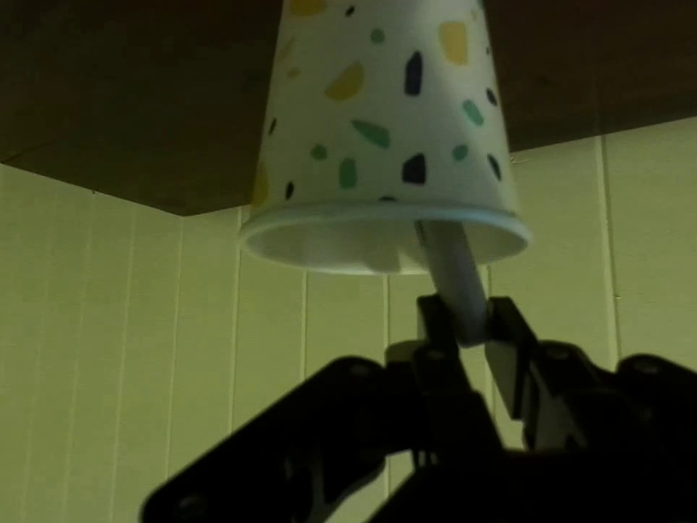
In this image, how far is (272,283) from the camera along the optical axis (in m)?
0.501

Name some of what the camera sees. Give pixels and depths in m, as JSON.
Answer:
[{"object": "marker", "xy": [452, 272], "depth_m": 0.159}, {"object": "spotted white paper cup", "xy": [379, 109], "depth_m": 0.138}]

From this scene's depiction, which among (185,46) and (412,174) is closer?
(412,174)

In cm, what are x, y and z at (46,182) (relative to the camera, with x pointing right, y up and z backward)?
(-41.0, 10.7, -74.8)

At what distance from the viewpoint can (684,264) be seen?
32.1 centimetres

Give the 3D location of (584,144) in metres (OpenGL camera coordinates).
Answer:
(0.164, 0.081, -0.363)

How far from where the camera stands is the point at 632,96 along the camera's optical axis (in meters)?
0.296

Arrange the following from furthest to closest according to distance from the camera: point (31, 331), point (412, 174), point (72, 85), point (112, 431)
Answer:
point (31, 331), point (112, 431), point (72, 85), point (412, 174)

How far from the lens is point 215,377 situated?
52.5cm

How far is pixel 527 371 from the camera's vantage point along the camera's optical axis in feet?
0.408

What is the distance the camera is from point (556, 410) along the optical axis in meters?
0.104

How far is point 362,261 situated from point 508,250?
5.9 centimetres

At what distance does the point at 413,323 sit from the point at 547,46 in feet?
0.749

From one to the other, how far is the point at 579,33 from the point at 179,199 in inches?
14.45

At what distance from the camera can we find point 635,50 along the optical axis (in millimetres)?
251

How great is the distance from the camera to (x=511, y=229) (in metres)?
0.143

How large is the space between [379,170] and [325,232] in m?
0.067

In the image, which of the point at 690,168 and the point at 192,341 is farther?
the point at 192,341
